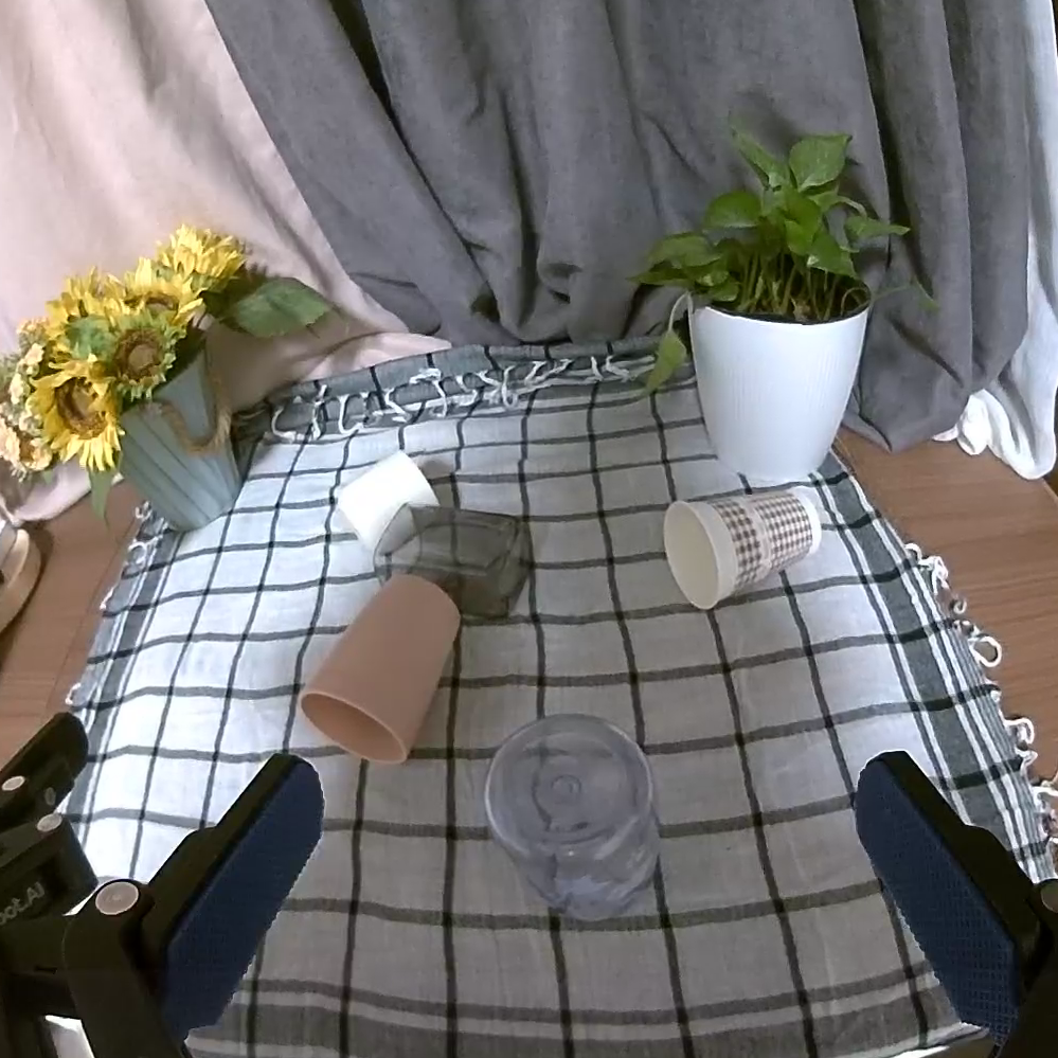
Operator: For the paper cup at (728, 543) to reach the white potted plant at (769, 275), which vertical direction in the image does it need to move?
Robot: Up.
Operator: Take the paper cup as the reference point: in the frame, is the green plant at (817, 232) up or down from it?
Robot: Up.
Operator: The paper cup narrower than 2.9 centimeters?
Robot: No.
